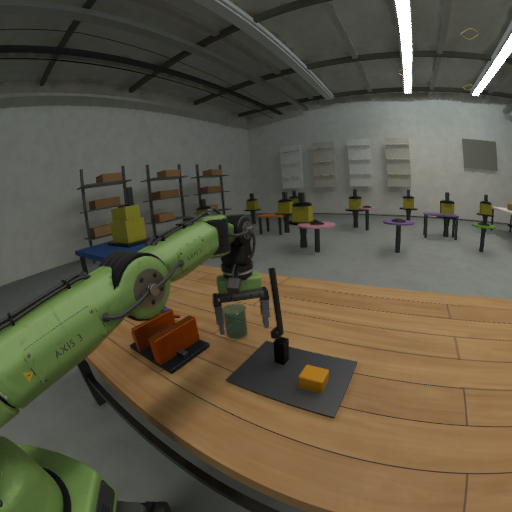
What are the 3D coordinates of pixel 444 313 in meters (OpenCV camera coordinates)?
(0.691, 0.211, 0.729)

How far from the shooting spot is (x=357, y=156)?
30.462 feet

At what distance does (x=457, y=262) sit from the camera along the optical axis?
3.312 meters

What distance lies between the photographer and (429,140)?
7.782m

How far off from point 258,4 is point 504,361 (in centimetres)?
617.6

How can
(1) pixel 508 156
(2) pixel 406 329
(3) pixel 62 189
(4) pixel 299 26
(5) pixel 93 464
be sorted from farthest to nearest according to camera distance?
(1) pixel 508 156, (3) pixel 62 189, (4) pixel 299 26, (5) pixel 93 464, (2) pixel 406 329

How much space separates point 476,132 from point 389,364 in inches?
456.97

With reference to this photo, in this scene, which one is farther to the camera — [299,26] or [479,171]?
[479,171]

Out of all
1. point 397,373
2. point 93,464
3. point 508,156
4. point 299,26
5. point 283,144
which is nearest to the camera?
point 397,373

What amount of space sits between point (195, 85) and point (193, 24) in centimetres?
347.7

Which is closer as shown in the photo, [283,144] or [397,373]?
[397,373]

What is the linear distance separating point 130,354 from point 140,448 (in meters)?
0.843

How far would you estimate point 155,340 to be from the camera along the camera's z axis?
60.6cm

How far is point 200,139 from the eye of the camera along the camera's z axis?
9.461m

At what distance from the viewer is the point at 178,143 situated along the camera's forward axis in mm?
8543

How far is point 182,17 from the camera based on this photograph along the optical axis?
325.1 cm

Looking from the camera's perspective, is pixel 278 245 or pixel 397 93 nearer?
pixel 278 245

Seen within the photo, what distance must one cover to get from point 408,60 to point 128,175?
9.015 m

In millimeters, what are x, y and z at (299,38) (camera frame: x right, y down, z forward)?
(1117, -5583, 4718)

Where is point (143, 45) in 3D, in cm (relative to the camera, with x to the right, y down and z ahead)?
(-274.1, -512.9, 419.7)

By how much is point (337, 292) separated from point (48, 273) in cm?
656.0

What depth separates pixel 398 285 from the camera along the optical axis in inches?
111.04

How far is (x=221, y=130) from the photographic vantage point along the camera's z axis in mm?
10456
